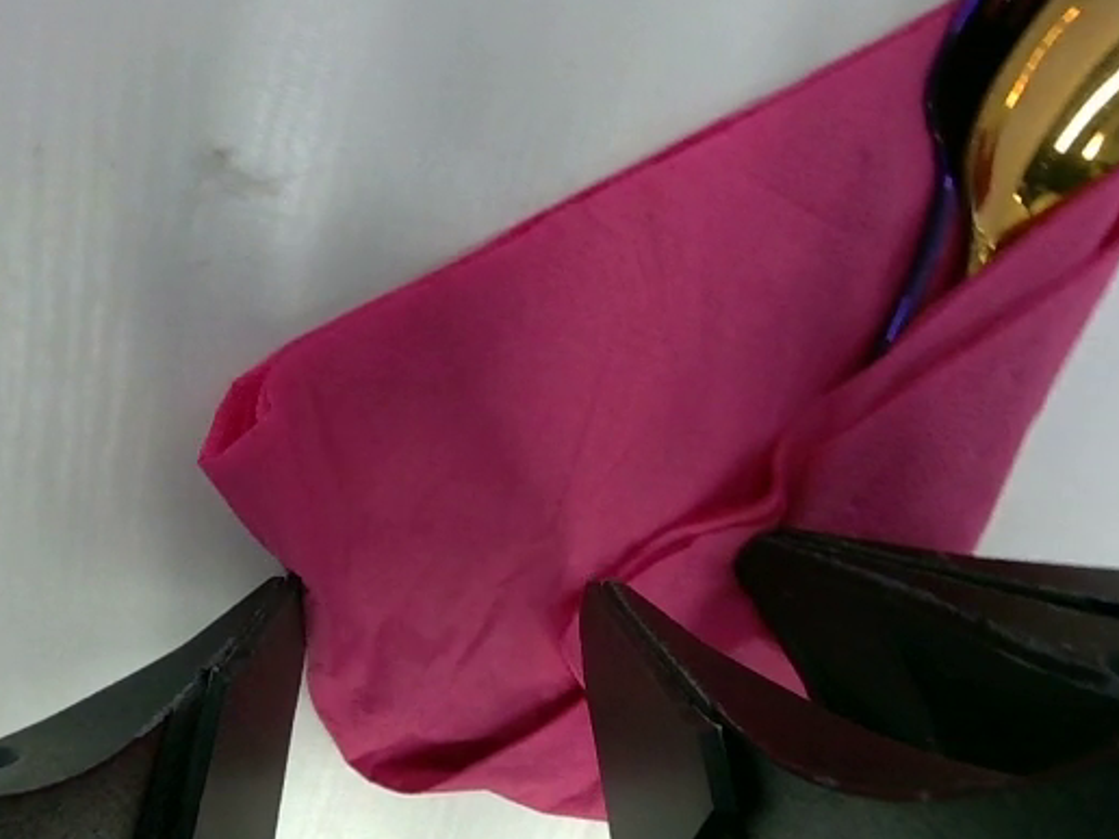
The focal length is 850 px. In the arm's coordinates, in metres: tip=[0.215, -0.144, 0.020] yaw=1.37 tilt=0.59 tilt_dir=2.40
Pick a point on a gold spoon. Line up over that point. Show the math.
Gold spoon: at (1061, 120)
Where the gripper would land: (424, 583)
Error right in the image ~ 0.116 m
Error up in the image ~ 0.081 m
Image right, in the arm's axes = (cos(yaw), sin(yaw)) = (cos(1.37), sin(1.37)) = (0.199, 0.980)
Image up, in the arm's axes = (-sin(yaw), cos(yaw)) = (-0.980, 0.199)
Move = error right * image right + error up * image up = 0.116 * (0.199, 0.980) + 0.081 * (-0.980, 0.199) = (-0.056, 0.130) m
Target = tip + move = (0.215, -0.144) + (-0.056, 0.130) = (0.159, -0.014) m
Distance to move = sqrt((-0.056)**2 + 0.130**2) = 0.142 m
Lined up before the move (within 0.02 m)? 0.142 >= 0.02, so no
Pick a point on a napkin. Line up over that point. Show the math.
Napkin: at (627, 389)
Where the gripper would land: (424, 583)
Error right in the image ~ 0.040 m
Error up in the image ~ 0.034 m
Image right, in the arm's axes = (cos(yaw), sin(yaw)) = (cos(1.37), sin(1.37)) = (0.199, 0.980)
Image up, in the arm's axes = (-sin(yaw), cos(yaw)) = (-0.980, 0.199)
Move = error right * image right + error up * image up = 0.040 * (0.199, 0.980) + 0.034 * (-0.980, 0.199) = (-0.025, 0.046) m
Target = tip + move = (0.215, -0.144) + (-0.025, 0.046) = (0.190, -0.098) m
Distance to move = sqrt((-0.025)**2 + 0.046**2) = 0.052 m
Lined up before the move (within 0.02 m)? 0.052 >= 0.02, so no
